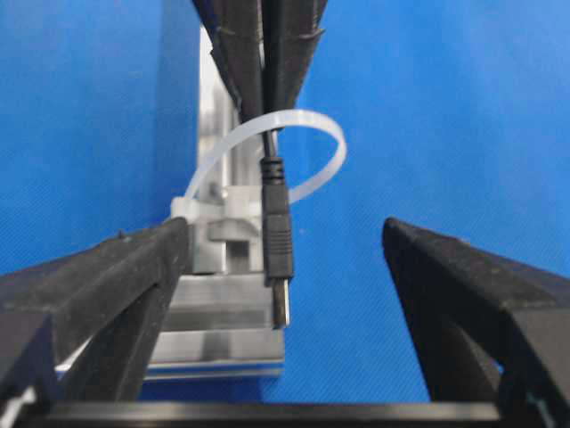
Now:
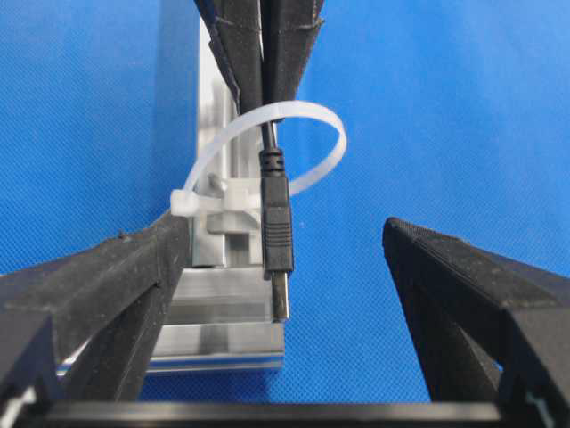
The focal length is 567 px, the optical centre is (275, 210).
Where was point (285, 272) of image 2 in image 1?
[286, 279]
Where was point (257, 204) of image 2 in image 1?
[258, 212]
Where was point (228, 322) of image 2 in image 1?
[228, 329]
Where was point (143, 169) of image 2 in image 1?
[144, 176]
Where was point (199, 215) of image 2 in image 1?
[200, 222]
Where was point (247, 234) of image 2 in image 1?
[247, 242]
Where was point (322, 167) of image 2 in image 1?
[322, 174]
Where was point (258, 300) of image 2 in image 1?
[258, 307]
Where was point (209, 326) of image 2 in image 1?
[210, 333]
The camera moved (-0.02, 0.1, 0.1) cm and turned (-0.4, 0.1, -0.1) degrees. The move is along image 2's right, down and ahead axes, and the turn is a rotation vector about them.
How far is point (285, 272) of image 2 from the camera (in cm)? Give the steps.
In image 1: (286, 279)
Lens distortion: small
Corrected for the turn = (286, 279) rotated by (0.4, -0.1, 0.1) degrees = (285, 275)
Shift in y = 275 - 272 = 3 px, too small to triangulate
Depth ~ 14.7 cm
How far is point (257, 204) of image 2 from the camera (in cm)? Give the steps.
In image 1: (258, 212)
Lens distortion: small
Corrected for the turn = (258, 212) rotated by (0.4, -0.1, 0.1) degrees = (257, 208)
Shift in y = 208 - 204 = 4 px, too small to triangulate
Depth ~ 18.3 cm
